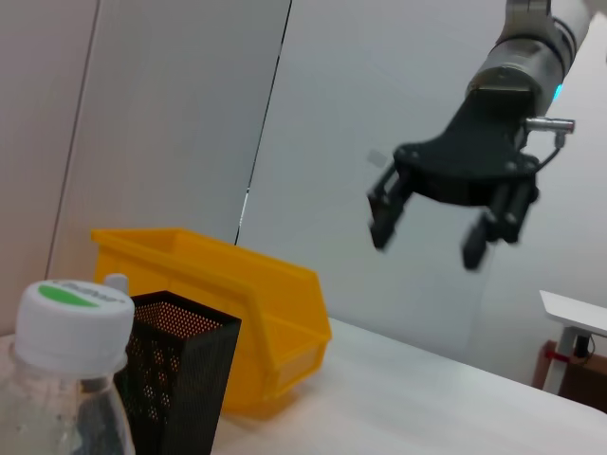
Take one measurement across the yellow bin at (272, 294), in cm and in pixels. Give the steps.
True span ≈ 22.7 cm
Edge pixels: (158, 229), (305, 377)
Apparent span = √((305 − 158)² + (377 − 229)²) = 209 px
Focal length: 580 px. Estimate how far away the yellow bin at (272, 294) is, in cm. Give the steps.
Depth = focal length × true span ÷ apparent span = 580 × 22.7 ÷ 209 = 63.0 cm
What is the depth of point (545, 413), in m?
0.709
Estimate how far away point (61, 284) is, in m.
0.174
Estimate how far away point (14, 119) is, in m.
0.504
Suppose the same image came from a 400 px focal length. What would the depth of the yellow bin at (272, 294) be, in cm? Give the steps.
Depth = focal length × true span ÷ apparent span = 400 × 22.7 ÷ 209 = 43.4 cm
